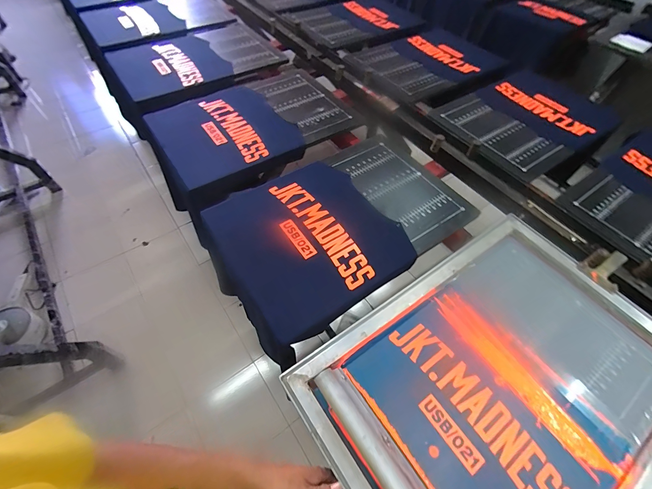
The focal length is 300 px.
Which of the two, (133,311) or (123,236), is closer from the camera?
(133,311)

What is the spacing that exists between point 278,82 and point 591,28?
1.637 m

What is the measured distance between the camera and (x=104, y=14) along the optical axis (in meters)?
1.285

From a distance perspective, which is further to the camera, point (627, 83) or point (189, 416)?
point (627, 83)

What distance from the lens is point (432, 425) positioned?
50.6 centimetres

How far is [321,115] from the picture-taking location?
3.206 ft

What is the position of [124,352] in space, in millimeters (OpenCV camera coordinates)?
(-854, 458, 1280)

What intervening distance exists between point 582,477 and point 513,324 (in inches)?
9.70

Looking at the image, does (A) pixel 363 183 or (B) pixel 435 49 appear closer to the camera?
(A) pixel 363 183

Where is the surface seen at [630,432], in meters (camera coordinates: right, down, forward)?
(0.510, 0.315, 0.506)

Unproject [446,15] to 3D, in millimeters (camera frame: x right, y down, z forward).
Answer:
(696, -1320, 1740)

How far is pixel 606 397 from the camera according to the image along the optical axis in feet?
1.749

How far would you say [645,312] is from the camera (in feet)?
1.997

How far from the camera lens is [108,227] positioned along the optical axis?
1628 millimetres

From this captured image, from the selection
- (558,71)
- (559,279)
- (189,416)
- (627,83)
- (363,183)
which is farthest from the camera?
(558,71)

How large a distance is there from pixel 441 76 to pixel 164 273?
149.0cm

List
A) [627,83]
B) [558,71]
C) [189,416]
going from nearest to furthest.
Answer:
[189,416] < [627,83] < [558,71]

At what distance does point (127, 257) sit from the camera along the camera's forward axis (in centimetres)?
152.7

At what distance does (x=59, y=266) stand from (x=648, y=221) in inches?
91.10

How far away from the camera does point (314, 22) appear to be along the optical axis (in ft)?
4.615

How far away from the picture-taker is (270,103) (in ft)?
3.313

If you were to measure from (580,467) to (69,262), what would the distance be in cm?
203.3

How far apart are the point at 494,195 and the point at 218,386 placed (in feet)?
4.059
